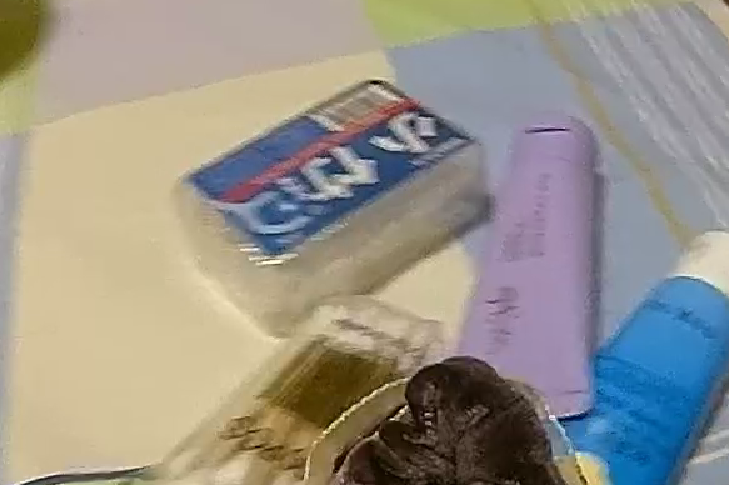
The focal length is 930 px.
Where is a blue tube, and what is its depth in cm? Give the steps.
Pixel: (663, 368)
Endpoints: (594, 382), (699, 435)
Apparent span = √((699 − 594)² + (435 − 382)²) = 118 px
True span ≈ 3.0 cm
Depth = focal length × true span / apparent span = 930 × 3.0 / 118 = 23.6 cm
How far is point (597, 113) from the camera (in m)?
0.338
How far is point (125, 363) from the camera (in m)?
0.260
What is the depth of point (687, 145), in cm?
32.6
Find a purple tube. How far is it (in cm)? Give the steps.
Pixel: (530, 323)
Endpoints: (482, 263), (594, 268)
Apparent span = √((594 − 482)² + (268 − 263)²) = 112 px
True span ≈ 3.2 cm
Depth = focal length × true span / apparent span = 930 × 3.2 / 112 = 26.6 cm
